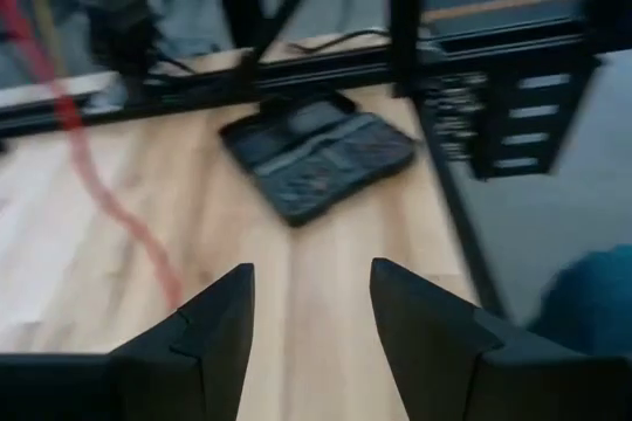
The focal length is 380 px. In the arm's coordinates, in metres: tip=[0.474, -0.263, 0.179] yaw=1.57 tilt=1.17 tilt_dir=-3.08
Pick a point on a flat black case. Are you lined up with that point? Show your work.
Flat black case: at (321, 149)
Going straight down, the gripper lands: below the image
Error right in the image ≈ 0.011 m
Error up in the image ≈ 0.270 m
Image right, in the arm's axes = (cos(yaw), sin(yaw)) = (cos(1.57), sin(1.57)) = (0.001, 1.000)
Image up, in the arm's axes = (-sin(yaw), cos(yaw)) = (-1.000, 0.001)
Move = error right · image right + error up · image up = 0.011 · (0.001, 1.000) + 0.270 · (-1.000, 0.001) = (-0.270, 0.011) m
Target = tip + move = (0.474, -0.263) + (-0.270, 0.011) = (0.204, -0.252) m
Distance to move = √((-0.270)² + 0.011²) = 0.270 m
Lined up (within 0.02 m)? 0.270 ≥ 0.02, so no
